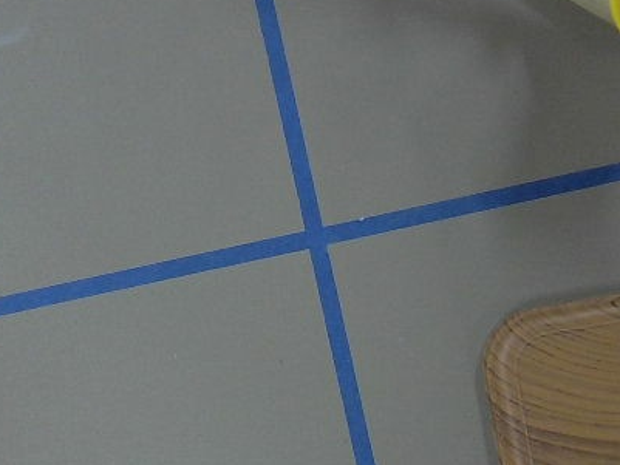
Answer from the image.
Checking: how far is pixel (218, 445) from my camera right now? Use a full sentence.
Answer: Looking through the camera, pixel (218, 445) is about 38.8 cm away.
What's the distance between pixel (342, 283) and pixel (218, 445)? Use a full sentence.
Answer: Between pixel (342, 283) and pixel (218, 445), the distance is 11.2 cm.
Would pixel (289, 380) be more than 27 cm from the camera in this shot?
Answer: yep
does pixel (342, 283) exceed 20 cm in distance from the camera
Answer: yep
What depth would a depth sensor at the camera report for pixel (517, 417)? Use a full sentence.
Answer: In this image, the depth of pixel (517, 417) is roughly 37.4 cm.
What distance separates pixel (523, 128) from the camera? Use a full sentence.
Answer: Pixel (523, 128) sits 40.2 cm from the camera.
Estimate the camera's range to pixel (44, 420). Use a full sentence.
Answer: In camera coordinates, pixel (44, 420) has a depth of 39.0 cm.
